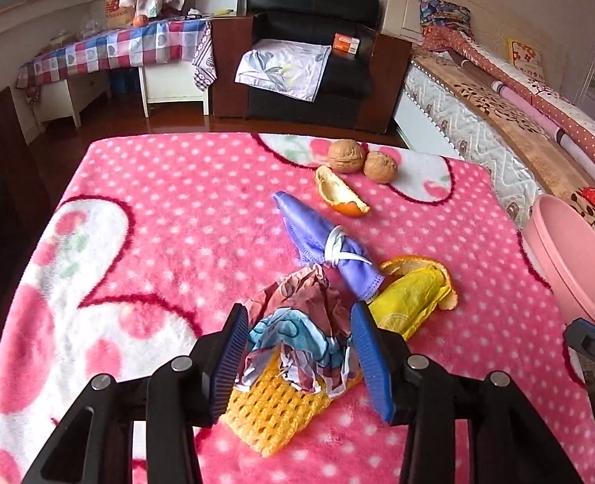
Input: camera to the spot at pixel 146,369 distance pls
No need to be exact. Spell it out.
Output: one hundred forty-three millimetres
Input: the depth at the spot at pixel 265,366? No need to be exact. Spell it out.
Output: one hundred twenty-eight millimetres
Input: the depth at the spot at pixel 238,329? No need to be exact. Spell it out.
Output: one hundred two millimetres
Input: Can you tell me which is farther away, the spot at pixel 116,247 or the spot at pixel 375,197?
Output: the spot at pixel 375,197
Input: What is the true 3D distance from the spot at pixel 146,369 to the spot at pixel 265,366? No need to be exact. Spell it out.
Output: eighty millimetres
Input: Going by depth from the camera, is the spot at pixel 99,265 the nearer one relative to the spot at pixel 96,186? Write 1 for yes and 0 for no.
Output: 1
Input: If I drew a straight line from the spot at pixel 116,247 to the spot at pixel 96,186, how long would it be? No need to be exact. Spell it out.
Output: ninety-one millimetres
